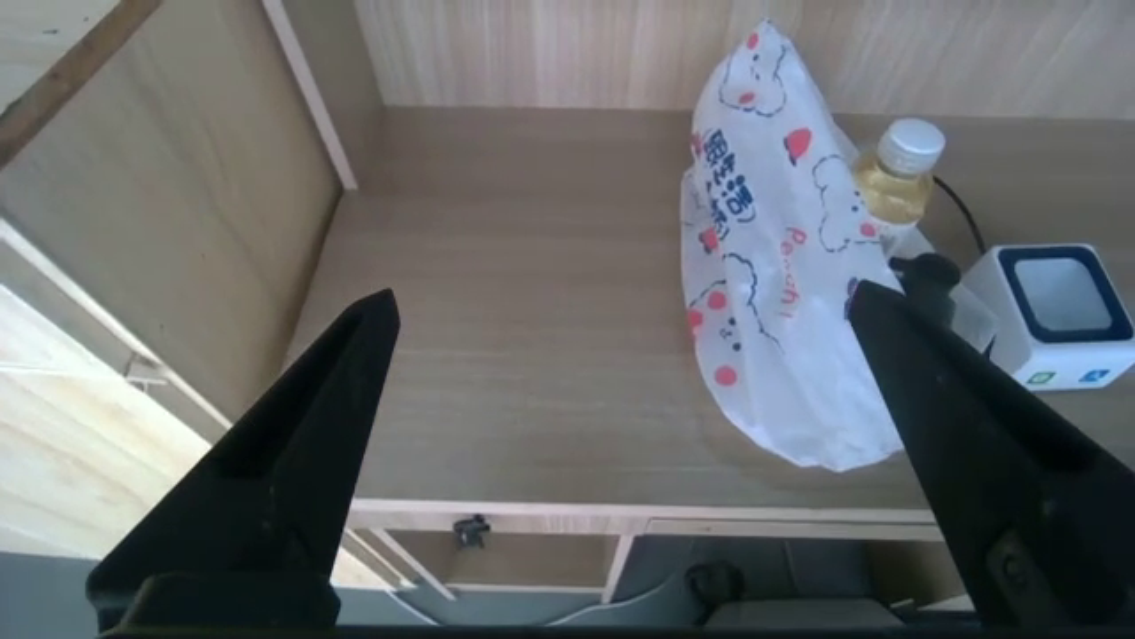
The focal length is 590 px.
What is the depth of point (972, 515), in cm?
9.7
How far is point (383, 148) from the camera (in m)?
0.64
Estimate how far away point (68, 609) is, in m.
1.04
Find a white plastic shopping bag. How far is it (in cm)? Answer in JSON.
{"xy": [782, 251], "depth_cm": 43.0}
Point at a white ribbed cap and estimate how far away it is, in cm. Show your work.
Pixel: (912, 144)
Edges: (897, 173), (924, 121)
Size in pixels = √((924 - 897)² + (173 - 121)²) = 59 px
True size ≈ 4.1 cm
Depth = focal length · true size / size in pixels = 590 · 4.1 / 59 = 41.0 cm
